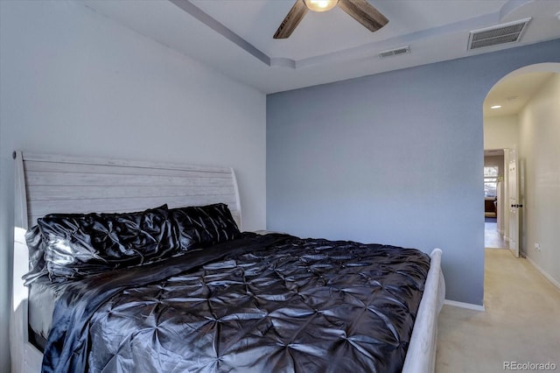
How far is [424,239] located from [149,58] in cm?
353

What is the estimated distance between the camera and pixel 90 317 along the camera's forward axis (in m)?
1.33

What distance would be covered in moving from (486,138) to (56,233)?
24.4 feet

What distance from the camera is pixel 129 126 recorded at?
2.56 meters

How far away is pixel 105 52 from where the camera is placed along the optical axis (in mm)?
2379

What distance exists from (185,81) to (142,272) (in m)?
2.17

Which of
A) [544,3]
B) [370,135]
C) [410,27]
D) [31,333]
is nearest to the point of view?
[31,333]

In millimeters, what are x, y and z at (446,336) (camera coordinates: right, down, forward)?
(1476, 1328, 2525)

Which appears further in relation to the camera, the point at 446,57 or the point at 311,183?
the point at 311,183

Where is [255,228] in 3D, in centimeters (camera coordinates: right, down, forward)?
(-37, 63, 421)

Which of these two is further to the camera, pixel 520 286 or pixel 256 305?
pixel 520 286

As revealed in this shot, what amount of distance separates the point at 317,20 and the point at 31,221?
9.00 ft

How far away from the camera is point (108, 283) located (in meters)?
1.50

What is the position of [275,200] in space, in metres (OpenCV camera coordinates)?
(-0.07, 0.21, 4.37)

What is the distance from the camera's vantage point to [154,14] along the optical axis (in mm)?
2352

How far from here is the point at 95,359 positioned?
126cm

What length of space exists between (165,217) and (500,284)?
168 inches

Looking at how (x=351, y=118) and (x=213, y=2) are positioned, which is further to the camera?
(x=351, y=118)

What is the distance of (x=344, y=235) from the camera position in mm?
3818

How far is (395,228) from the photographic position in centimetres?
351

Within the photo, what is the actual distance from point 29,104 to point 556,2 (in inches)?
154

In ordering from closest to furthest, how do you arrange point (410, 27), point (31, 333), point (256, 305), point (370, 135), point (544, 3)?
point (256, 305), point (31, 333), point (544, 3), point (410, 27), point (370, 135)

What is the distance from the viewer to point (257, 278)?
5.59 ft
